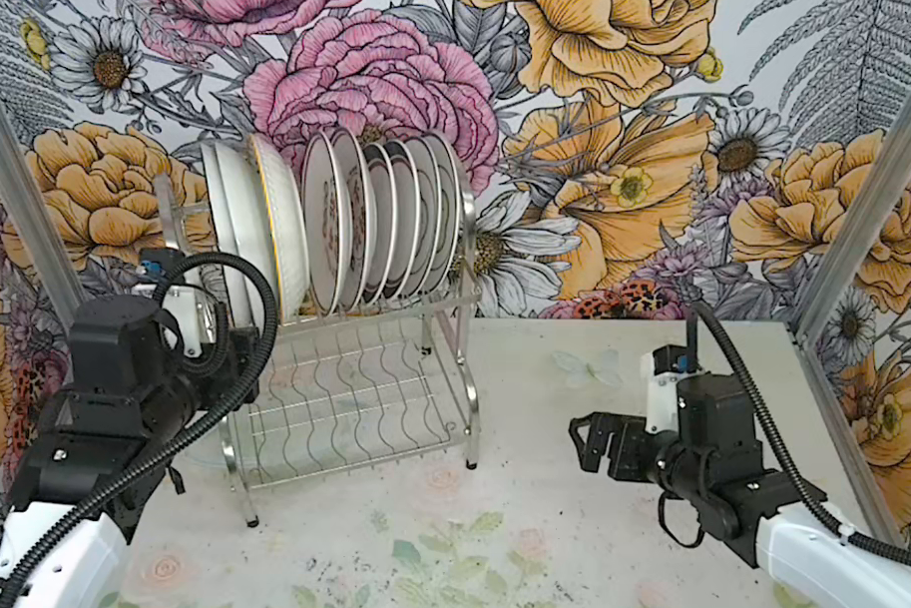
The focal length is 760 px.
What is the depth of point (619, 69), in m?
0.955
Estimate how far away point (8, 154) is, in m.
1.005
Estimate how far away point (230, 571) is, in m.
0.969
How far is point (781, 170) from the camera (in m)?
1.067
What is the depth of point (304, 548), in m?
0.983
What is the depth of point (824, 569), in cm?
56.1
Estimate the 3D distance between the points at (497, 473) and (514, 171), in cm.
42.5
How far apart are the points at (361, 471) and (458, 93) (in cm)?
50.6
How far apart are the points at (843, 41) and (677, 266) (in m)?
0.373
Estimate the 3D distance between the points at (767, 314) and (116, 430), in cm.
111.0
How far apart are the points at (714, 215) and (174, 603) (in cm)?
93.0
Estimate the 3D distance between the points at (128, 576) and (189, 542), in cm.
8.3
